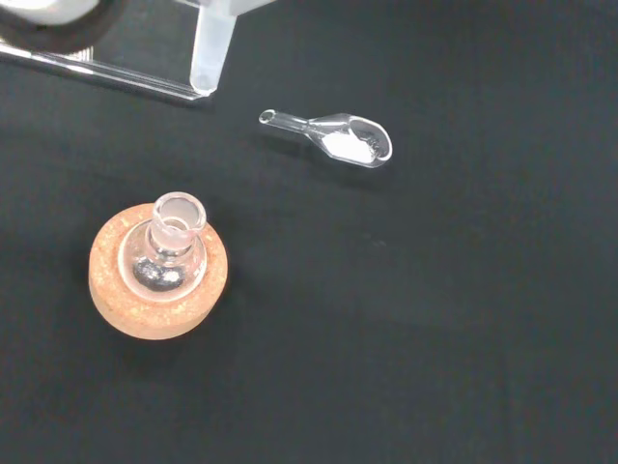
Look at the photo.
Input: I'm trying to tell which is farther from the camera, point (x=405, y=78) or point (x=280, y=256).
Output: point (x=405, y=78)
